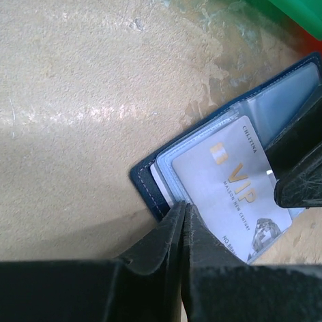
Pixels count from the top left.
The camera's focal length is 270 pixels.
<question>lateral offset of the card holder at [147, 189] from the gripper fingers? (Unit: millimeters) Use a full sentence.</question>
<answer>Seen from the wrist camera, the card holder at [147, 189] is offset from the fingertips by 19mm left.</answer>
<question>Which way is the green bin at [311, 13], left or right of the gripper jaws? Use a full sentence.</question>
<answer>The green bin at [311, 13] is positioned to the gripper's right.</answer>
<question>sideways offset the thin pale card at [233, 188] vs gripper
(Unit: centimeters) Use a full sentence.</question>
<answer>With respect to the gripper tips, the lateral displacement of the thin pale card at [233, 188] is 2.8cm right.</answer>
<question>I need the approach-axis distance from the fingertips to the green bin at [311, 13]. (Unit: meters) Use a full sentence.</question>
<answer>The axial distance from the jaws to the green bin at [311, 13] is 0.109m.</answer>
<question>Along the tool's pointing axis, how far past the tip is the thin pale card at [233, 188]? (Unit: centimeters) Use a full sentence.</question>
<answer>Projected onto the approach axis, the distance from the fingertips to the thin pale card at [233, 188] comes to 1.6cm.</answer>
